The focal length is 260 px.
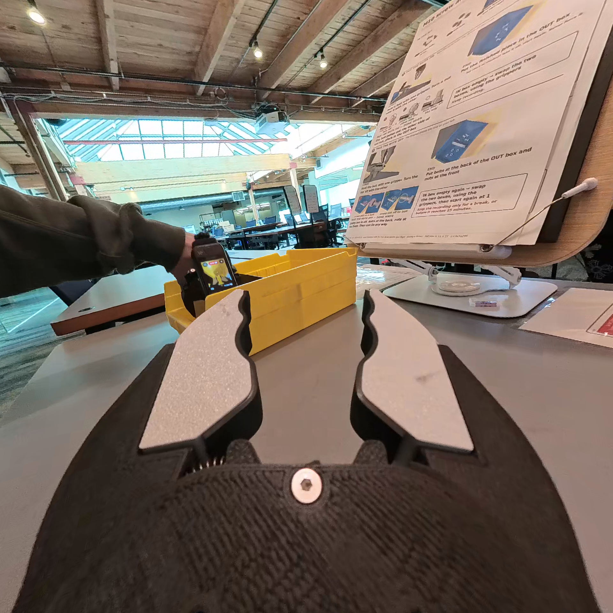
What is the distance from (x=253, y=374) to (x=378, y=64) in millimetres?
6708

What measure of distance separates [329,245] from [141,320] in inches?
147.11

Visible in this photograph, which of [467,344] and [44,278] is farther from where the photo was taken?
[44,278]

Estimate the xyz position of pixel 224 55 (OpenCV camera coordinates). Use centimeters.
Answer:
(-127.1, -388.6, 397.5)

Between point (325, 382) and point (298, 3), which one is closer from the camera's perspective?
point (325, 382)

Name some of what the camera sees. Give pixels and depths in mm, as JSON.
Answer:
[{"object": "bin", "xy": [315, 275], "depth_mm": 399}, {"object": "grey table", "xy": [308, 397], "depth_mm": 257}]

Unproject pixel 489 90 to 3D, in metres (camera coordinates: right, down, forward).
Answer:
(0.229, -0.270, 0.321)

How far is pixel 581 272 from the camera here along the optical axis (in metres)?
2.184

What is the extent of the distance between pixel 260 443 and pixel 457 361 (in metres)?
0.183

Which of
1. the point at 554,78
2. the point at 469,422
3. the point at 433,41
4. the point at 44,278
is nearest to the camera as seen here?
the point at 469,422

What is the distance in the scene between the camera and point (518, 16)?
0.320 metres

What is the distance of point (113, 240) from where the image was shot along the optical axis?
0.351 meters

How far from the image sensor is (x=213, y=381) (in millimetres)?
76

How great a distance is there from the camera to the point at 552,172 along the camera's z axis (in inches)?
9.96

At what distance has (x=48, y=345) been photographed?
9.758ft

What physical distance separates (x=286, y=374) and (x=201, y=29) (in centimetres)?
511.4

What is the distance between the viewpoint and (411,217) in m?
0.373

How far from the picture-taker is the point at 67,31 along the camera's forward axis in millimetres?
3064
